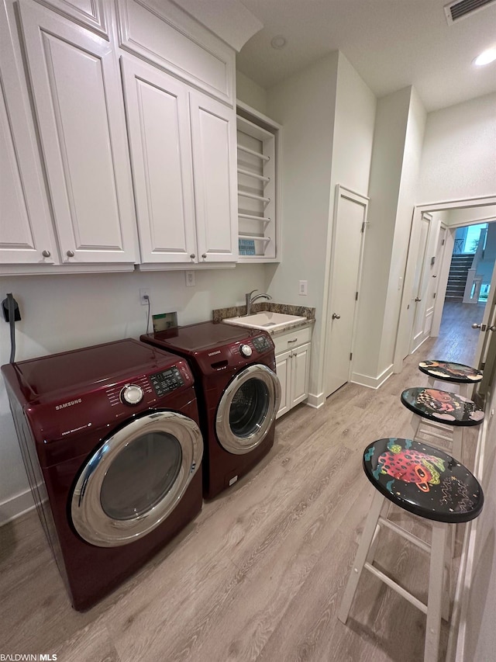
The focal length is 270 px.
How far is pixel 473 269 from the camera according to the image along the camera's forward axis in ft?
29.9

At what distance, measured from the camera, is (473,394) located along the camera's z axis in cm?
258

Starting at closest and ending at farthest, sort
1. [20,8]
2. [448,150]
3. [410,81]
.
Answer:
[20,8], [410,81], [448,150]

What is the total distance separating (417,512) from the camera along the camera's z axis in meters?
0.85

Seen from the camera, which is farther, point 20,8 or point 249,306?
point 249,306

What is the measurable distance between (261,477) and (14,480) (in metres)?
1.48

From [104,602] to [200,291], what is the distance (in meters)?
1.86

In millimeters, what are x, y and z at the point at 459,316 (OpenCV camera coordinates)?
(5477, -380, 7020)

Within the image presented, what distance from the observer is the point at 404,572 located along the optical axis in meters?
1.31

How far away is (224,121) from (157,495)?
2.25 metres

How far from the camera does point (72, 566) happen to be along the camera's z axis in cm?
106

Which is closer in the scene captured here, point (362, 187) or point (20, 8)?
point (20, 8)

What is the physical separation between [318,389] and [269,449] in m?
0.86

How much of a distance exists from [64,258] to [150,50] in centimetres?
116

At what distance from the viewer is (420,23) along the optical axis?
1.78 meters

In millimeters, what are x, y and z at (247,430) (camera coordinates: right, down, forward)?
(-3, 669, 1833)

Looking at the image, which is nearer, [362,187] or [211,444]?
[211,444]

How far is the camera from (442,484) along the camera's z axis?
93 centimetres

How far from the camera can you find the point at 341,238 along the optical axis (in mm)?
2518

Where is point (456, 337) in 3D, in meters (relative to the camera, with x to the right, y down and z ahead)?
(3.88, 0.13, 5.06)

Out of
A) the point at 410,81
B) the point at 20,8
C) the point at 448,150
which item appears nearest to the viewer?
the point at 20,8

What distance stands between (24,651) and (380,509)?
1.47 metres

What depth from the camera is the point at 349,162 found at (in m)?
2.44
